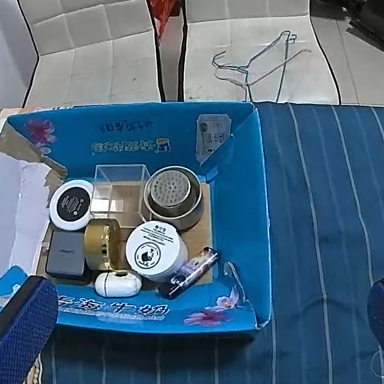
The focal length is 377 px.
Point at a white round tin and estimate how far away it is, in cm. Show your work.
Pixel: (155, 249)
Edge pixels: (133, 271), (176, 229)
Apparent size = √((176 − 133)² + (271 − 229)²) = 60 px
True size ≈ 7.1 cm
Distance from the camera = focal length × true size ÷ apparent size = 377 × 7.1 ÷ 60 = 44.6 cm
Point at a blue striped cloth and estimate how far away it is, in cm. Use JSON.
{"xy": [367, 234], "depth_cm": 47.0}
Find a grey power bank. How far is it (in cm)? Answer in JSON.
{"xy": [66, 254], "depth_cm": 44.3}
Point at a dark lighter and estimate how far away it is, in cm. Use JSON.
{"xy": [189, 274], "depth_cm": 42.7}
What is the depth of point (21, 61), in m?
1.291
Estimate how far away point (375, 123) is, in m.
0.551
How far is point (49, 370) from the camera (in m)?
0.401
